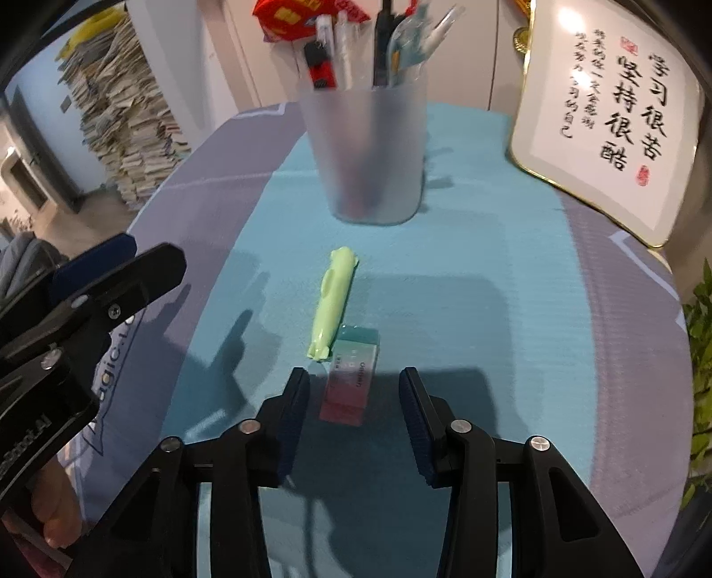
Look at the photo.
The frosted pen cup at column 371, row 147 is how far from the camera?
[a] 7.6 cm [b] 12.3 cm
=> [b] 12.3 cm
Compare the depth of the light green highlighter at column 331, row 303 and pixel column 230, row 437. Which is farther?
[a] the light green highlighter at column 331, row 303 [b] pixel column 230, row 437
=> [a] the light green highlighter at column 331, row 303
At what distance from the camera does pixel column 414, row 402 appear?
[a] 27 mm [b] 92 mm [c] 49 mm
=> [b] 92 mm
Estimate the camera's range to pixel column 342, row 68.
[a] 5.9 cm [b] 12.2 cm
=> [b] 12.2 cm
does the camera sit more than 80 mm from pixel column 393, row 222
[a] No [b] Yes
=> [b] Yes
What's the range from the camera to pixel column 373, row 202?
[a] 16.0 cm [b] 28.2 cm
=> [a] 16.0 cm
